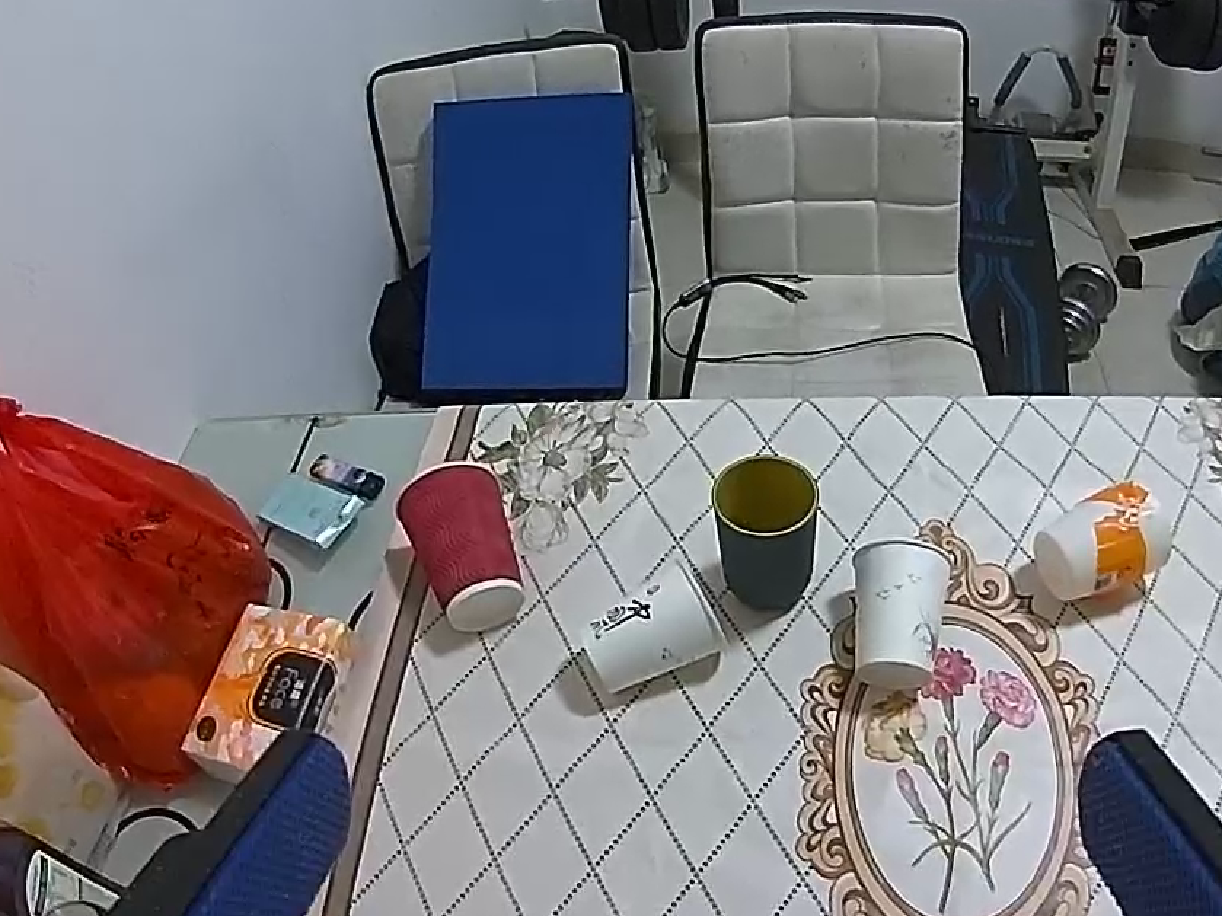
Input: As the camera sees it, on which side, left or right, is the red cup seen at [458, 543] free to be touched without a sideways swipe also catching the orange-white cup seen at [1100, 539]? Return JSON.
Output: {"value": "left"}
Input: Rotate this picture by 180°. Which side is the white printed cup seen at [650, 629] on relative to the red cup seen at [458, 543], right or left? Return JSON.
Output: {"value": "left"}
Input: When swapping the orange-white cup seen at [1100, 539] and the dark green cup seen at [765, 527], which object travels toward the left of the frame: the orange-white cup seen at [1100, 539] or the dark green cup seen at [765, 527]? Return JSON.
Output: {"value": "the orange-white cup"}
